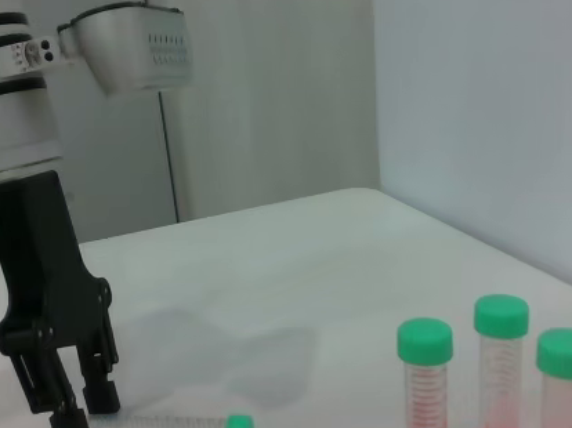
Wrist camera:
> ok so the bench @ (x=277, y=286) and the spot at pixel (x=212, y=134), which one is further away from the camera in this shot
the spot at pixel (x=212, y=134)
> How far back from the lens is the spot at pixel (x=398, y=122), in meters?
roughly 0.881 m
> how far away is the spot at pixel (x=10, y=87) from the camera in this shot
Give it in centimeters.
roughly 42.7 cm
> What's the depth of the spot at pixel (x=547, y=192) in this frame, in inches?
roughly 27.0 in
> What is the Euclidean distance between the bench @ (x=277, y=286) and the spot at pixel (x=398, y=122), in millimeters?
roughly 267 mm
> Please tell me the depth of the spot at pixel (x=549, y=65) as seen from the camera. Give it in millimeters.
roughly 651 mm
